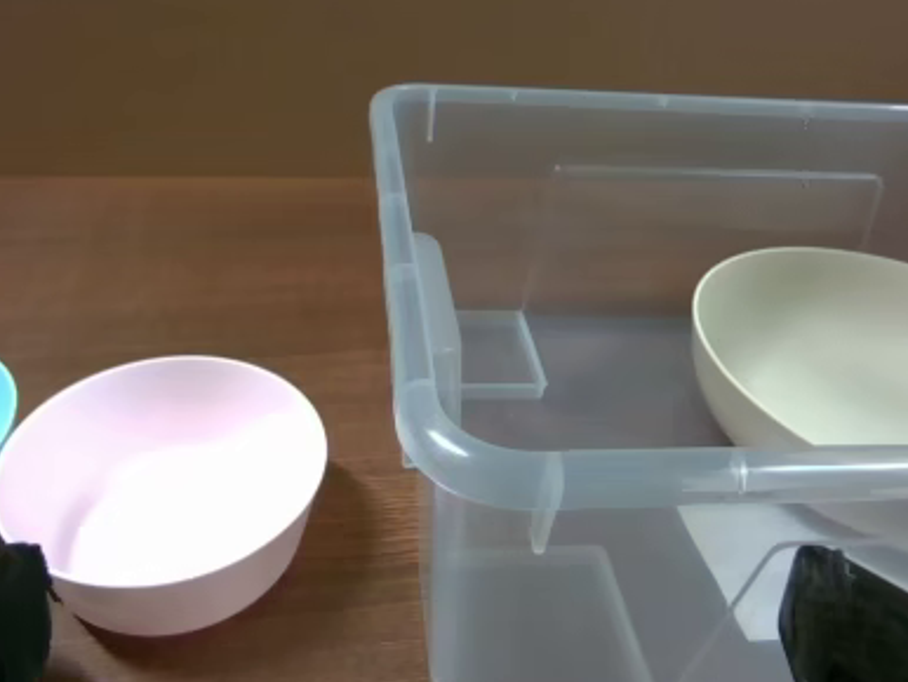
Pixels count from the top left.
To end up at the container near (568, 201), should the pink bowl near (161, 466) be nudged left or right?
right

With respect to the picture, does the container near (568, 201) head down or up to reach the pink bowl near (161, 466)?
down

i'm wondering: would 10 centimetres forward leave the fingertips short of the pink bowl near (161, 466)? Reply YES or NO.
YES

